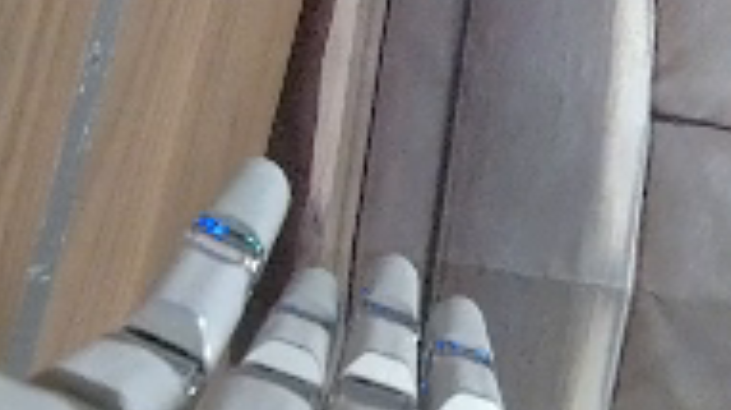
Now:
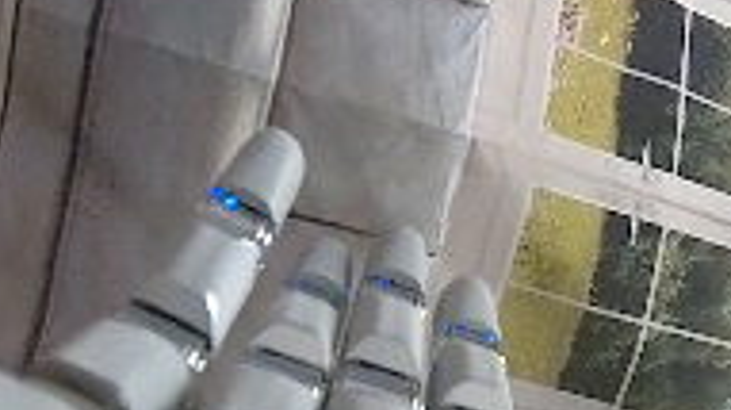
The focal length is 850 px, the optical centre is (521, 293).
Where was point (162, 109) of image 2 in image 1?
[508, 342]
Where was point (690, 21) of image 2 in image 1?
out of view
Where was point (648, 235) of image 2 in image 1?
out of view
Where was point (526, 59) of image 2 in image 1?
out of view
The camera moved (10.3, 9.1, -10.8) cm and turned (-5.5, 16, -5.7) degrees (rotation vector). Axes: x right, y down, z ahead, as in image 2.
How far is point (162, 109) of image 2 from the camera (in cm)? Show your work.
Match in image 1: (508, 342)
Lens distortion: small, but non-square pixels can throw off triangulation
Estimated depth ≈ 60.0 cm
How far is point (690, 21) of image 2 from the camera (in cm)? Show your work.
Match in image 1: out of view, so can't triangulate
Estimated depth ≈ 76.5 cm
